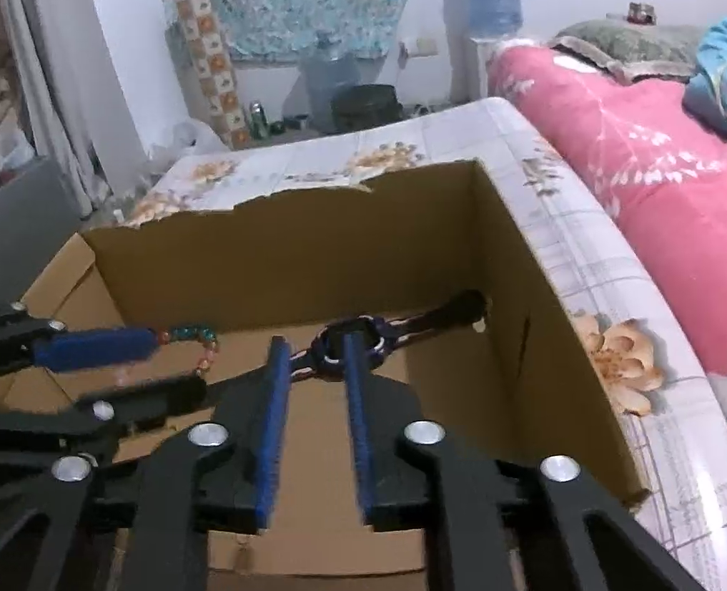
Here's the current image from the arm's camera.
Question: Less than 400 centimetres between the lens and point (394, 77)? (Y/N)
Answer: Y

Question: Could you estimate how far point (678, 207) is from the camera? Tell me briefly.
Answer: Depth: 30.7 centimetres.

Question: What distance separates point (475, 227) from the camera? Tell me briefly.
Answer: Somewhere near 28.1 centimetres.

